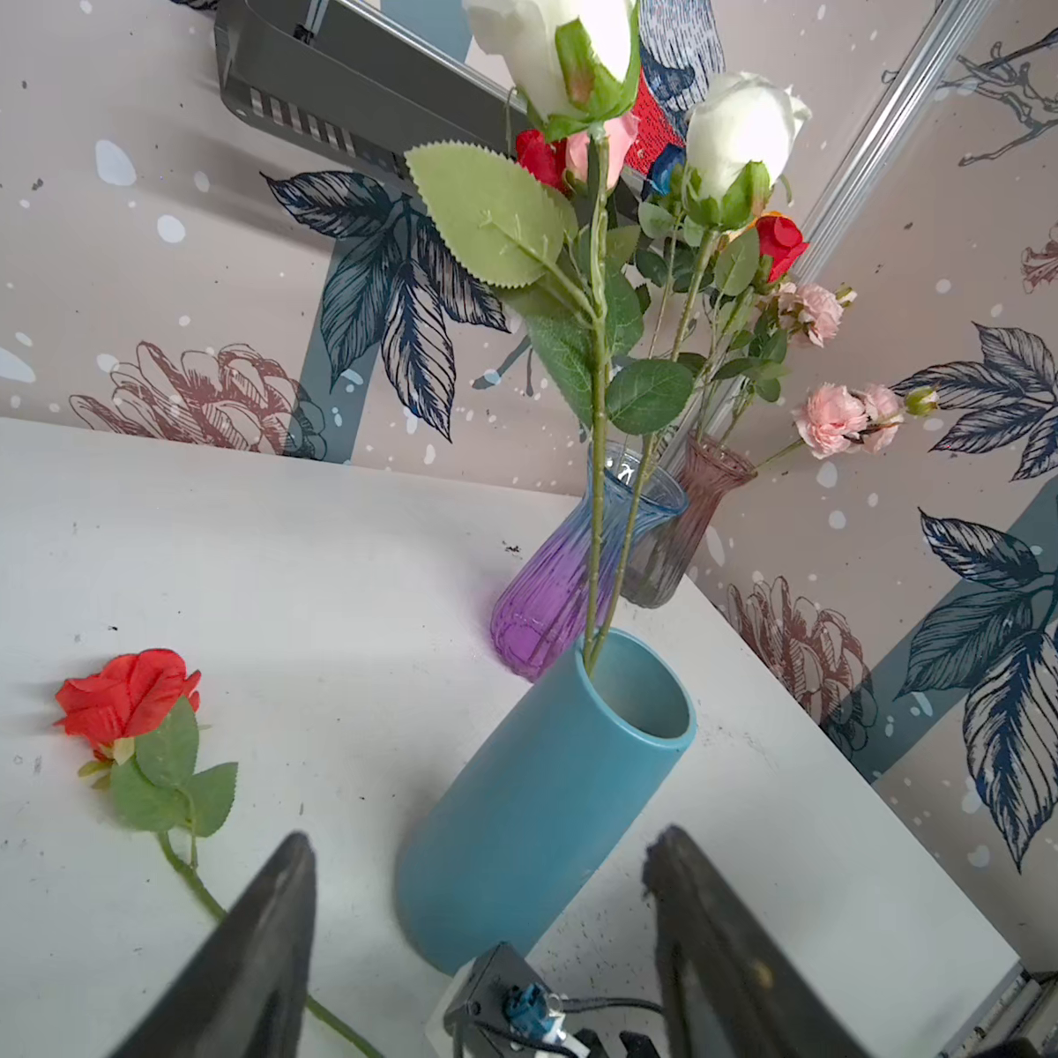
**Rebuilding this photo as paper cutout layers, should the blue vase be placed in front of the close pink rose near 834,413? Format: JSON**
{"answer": "yes"}

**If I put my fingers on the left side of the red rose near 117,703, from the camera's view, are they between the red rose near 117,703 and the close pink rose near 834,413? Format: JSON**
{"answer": "no"}

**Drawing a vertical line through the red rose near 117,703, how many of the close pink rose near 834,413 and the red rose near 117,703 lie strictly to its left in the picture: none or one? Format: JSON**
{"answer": "none"}

